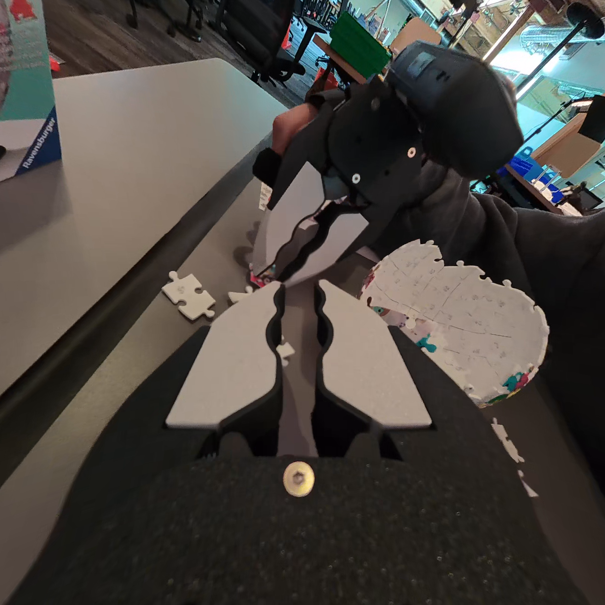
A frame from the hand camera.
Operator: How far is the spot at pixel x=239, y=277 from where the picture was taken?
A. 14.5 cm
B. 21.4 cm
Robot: B. 21.4 cm
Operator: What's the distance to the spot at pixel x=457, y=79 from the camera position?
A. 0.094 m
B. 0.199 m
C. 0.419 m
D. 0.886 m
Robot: A. 0.094 m
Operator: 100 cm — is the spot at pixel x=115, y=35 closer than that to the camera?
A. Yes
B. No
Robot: B. No
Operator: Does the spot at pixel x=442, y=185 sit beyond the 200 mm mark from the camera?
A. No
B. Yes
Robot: B. Yes
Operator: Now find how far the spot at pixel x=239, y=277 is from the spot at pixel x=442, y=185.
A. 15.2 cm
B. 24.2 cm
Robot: B. 24.2 cm
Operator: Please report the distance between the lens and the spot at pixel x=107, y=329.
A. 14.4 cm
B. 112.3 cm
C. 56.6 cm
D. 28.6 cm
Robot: A. 14.4 cm
